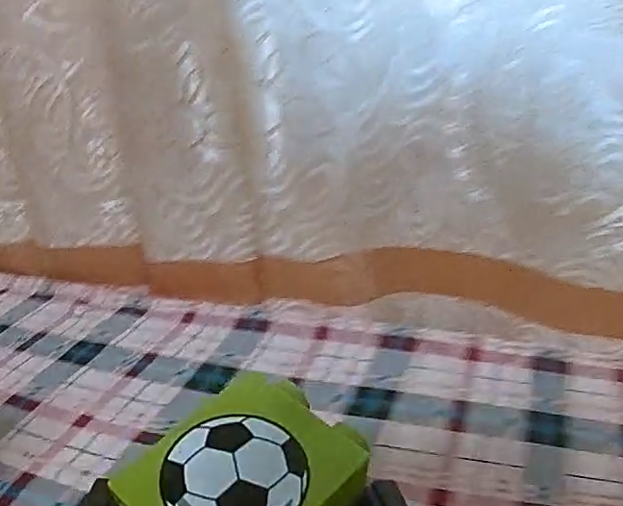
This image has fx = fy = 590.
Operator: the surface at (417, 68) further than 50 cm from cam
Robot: nope
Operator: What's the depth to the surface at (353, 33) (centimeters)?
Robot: Estimated at 29.5 cm.
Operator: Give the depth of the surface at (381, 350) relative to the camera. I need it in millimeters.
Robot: I'd estimate 316 mm.
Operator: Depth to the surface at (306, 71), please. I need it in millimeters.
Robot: Roughly 302 mm from the viewpoint.
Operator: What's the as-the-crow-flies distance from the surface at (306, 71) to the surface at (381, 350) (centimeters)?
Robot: About 15.3 cm.
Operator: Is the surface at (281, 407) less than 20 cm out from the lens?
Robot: yep
